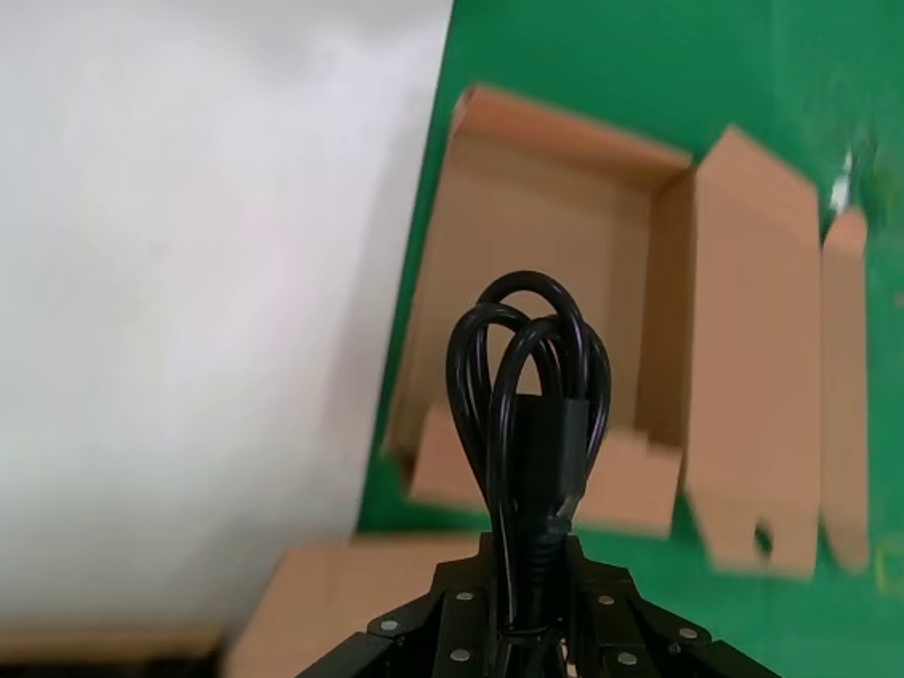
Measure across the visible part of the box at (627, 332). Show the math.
True size ~ 27.0 cm
Opposite edges: (596, 523), (659, 145)
Apparent size = sqrt((659 - 596)**2 + (523 - 145)**2) = 383 px
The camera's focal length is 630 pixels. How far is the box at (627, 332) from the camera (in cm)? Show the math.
Depth = focal length * true size / apparent size = 630 * 27.0 / 383 = 44.4 cm
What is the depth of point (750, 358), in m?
0.467
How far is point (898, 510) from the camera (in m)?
0.526
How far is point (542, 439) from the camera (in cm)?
14.0
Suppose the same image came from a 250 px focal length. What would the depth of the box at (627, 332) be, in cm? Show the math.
Depth = focal length * true size / apparent size = 250 * 27.0 / 383 = 17.6 cm
